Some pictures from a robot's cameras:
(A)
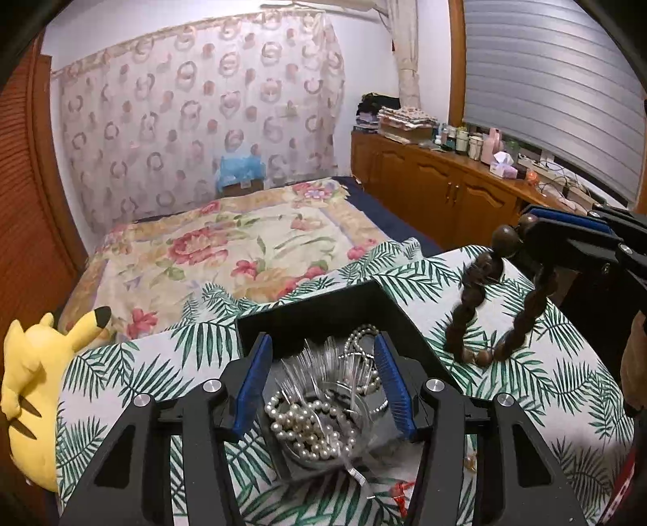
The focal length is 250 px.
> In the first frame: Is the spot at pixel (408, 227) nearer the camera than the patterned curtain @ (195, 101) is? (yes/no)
Yes.
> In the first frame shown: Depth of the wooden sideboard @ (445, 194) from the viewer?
127.5 centimeters.
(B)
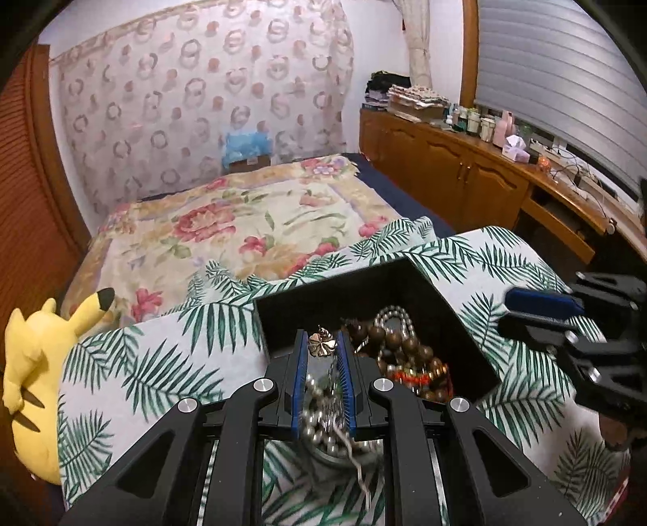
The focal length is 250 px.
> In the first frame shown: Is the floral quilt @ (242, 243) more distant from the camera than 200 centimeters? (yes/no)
No.
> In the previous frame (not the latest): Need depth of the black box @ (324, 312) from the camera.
21.1 centimeters.
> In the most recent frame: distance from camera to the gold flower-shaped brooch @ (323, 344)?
12.3 centimeters.
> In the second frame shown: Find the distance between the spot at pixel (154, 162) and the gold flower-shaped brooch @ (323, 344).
200.3 centimeters.
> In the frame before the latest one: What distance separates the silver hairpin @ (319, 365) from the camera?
20.5 centimeters.
